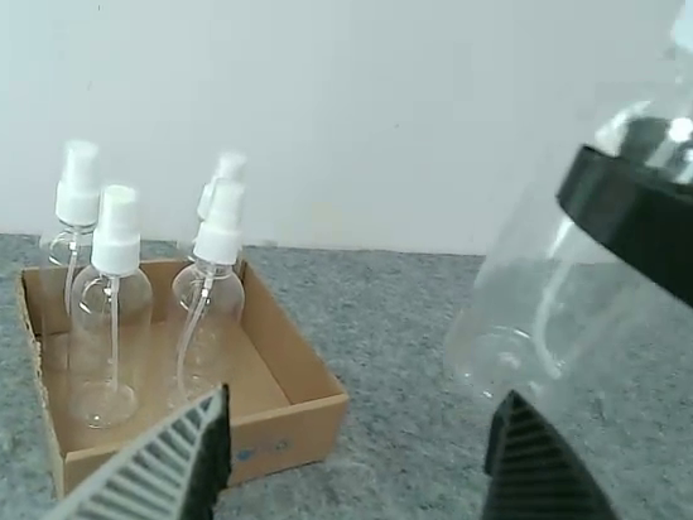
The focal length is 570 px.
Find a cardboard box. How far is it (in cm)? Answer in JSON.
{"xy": [282, 390], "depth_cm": 39.6}
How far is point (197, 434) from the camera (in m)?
0.108
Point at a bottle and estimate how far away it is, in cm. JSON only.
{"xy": [110, 306], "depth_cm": 29.5}
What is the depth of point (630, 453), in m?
0.434
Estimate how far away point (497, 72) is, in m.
0.543
